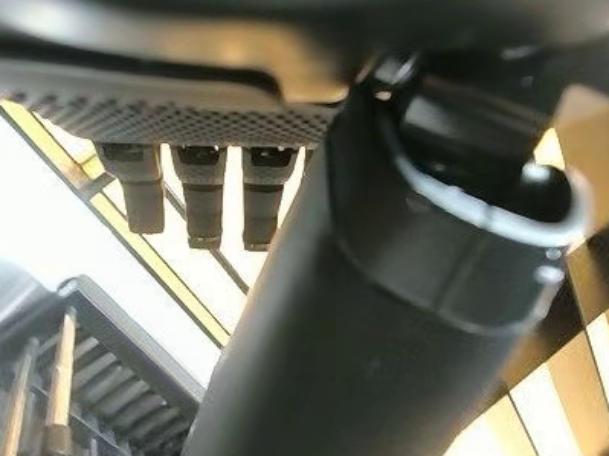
Tell me if point (338, 89) is beyond 1 inch from the camera. Reply YES or NO. YES
Who is nearer to the camera, point (3, 218) or point (228, 432)? Reply in plain English. The nearer one is point (228, 432).
depth check: point (357, 81) vs point (22, 333), which is farther
Reply in plain English. Point (22, 333) is further away.
What distance separates point (3, 218) from point (22, 333)? (in inches) Reply in plain English. roughly 3.1 inches
I want to know how far point (457, 433) is from the camera. (in inches) Reply in plain English. About 2.8 inches from the camera.
Camera distance of point (478, 183)? (in inches) Reply in plain English. Close to 2.5 inches.
What's the as-the-crow-flies distance from point (228, 432) to point (478, 183)? (in inches) Reply in plain English. The distance is about 2.0 inches.
